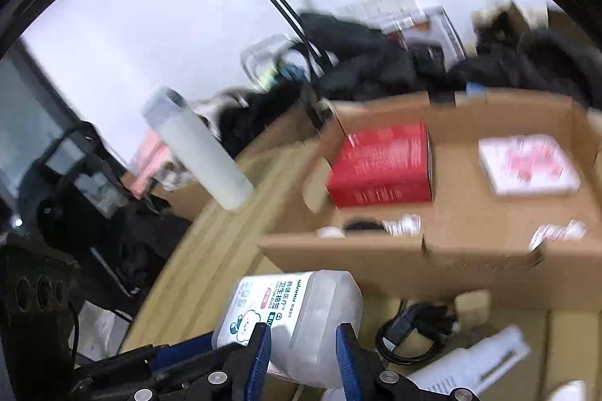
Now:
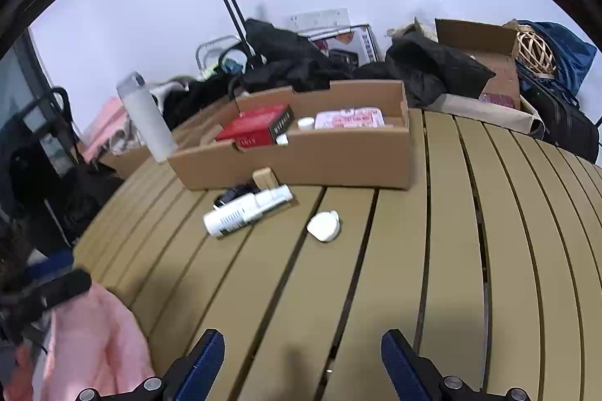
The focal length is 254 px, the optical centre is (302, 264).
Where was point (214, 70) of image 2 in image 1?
[274, 78]
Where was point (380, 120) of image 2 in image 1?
[566, 164]
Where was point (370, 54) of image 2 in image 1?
[456, 47]
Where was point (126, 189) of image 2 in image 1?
[190, 248]
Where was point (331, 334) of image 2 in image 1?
out of view
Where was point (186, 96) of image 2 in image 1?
[246, 113]
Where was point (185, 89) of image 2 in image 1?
[242, 104]
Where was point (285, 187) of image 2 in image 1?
[513, 333]
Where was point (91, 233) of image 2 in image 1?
[149, 317]
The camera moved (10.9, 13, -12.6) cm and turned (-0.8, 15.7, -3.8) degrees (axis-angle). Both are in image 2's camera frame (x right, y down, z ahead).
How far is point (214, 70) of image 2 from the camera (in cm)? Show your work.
In image 1: (274, 78)
Lens distortion: too large to triangulate
Depth by eye ≈ 63.8 cm
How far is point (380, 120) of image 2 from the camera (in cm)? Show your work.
In image 1: (566, 164)
Lens distortion: too large to triangulate
Depth by eye ≈ 32.1 cm
